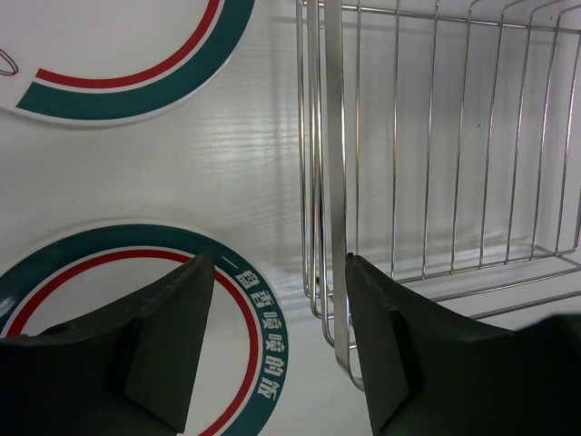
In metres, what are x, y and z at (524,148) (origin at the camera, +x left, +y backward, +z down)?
(-0.212, -0.325, -0.064)

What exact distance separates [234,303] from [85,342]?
19.9cm

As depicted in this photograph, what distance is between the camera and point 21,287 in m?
0.208

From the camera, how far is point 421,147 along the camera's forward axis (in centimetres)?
28.9

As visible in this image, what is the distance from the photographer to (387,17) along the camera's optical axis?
26.1 cm

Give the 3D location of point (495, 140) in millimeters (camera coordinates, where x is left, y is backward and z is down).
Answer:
(-178, -312, -69)

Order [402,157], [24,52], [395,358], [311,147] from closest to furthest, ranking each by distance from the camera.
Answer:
1. [395,358]
2. [24,52]
3. [311,147]
4. [402,157]

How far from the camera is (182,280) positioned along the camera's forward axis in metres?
0.111

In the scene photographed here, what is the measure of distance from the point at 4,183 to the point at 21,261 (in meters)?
0.046

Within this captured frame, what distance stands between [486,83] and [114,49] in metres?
0.285

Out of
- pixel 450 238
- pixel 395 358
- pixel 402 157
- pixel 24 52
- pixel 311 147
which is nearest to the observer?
pixel 395 358

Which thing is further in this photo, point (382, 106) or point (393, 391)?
point (382, 106)

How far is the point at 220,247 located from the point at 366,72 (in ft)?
0.546

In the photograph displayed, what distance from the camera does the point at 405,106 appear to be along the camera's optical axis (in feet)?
0.912

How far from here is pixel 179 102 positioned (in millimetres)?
224

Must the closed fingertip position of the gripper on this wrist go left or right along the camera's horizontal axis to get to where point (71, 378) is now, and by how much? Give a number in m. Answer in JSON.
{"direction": "left", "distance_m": 0.028}

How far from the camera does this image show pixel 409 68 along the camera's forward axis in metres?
0.274

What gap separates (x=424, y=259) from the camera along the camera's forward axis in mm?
303

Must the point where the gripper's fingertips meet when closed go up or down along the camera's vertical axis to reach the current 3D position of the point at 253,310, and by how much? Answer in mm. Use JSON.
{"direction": "down", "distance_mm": 48}

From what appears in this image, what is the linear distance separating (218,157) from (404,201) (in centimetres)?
15.3

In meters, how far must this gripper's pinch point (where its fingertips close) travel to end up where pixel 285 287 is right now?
0.125

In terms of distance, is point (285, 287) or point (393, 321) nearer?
point (393, 321)

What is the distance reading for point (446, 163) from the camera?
29.9cm

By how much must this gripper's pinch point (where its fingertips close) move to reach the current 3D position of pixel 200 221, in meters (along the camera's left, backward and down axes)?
(0.057, -0.092, -0.017)

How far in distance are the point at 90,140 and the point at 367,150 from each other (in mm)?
189

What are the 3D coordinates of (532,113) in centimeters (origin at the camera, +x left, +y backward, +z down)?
(-21.8, -32.1, -9.5)

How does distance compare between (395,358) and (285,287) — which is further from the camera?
(285,287)
